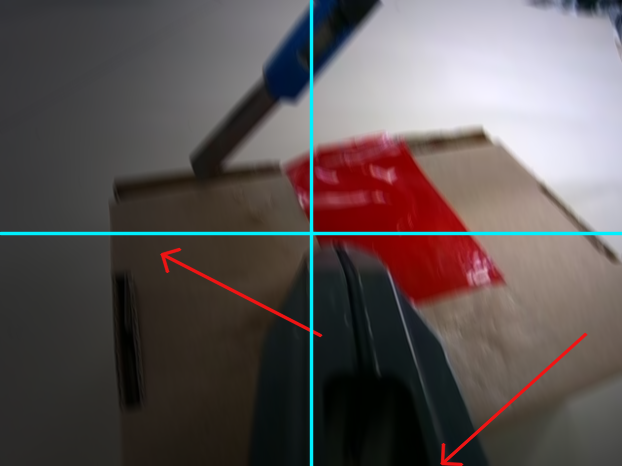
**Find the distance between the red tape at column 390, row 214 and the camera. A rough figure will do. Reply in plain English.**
Maybe 12 cm.

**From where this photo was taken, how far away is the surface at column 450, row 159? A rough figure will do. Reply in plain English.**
About 14 cm.

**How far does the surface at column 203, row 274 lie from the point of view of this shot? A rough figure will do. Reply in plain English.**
Maybe 10 cm.

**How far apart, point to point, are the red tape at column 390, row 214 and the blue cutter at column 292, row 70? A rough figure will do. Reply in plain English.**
They're about 5 cm apart.

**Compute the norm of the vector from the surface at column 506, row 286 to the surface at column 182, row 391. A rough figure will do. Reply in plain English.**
roughly 9 cm

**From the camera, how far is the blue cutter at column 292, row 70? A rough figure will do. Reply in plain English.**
Somewhere near 11 cm.

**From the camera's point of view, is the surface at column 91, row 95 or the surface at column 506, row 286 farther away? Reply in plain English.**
the surface at column 91, row 95

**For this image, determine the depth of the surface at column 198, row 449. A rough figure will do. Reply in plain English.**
7 cm.

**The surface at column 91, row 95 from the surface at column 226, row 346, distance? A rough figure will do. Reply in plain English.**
That's roughly 25 cm.

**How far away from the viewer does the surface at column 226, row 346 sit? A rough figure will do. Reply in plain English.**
9 cm from the camera.

